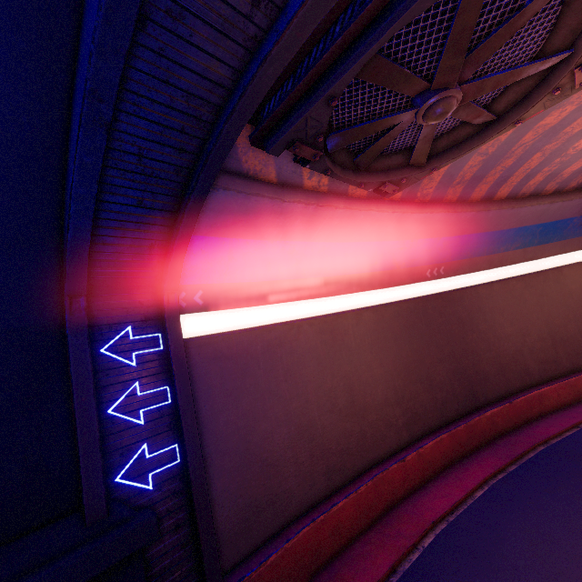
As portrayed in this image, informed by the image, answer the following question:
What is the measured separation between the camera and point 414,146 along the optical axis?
8.44 meters

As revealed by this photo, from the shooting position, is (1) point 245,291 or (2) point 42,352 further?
(1) point 245,291

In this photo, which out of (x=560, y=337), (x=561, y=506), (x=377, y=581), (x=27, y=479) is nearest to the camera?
(x=27, y=479)

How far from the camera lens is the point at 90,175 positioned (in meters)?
5.21

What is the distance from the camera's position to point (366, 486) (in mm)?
10602

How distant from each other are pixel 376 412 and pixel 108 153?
12678 mm

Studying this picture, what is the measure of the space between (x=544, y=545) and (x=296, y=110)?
41.8 ft

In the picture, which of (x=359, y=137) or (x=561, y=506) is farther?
(x=561, y=506)

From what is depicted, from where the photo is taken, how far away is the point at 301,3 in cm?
398

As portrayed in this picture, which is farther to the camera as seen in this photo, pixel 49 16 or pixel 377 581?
pixel 377 581

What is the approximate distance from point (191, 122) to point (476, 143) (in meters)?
7.37

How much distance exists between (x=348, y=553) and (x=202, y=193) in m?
11.5

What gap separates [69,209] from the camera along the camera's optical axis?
549 cm

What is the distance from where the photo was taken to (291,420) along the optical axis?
33.8 feet

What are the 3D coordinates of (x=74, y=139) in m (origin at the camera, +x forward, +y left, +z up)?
(4.85, 3.62, 2.52)

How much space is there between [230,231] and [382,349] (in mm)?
9088

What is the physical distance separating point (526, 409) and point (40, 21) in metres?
22.1

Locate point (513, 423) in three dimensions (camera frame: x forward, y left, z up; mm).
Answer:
(14977, -11443, -6810)

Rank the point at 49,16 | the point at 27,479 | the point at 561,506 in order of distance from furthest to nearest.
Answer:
the point at 561,506, the point at 27,479, the point at 49,16

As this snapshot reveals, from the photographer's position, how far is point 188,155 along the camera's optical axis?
605 cm

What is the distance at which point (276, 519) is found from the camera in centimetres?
904

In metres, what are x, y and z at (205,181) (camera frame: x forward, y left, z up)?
(6.43, 1.88, 2.42)

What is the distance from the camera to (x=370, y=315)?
13.8 metres
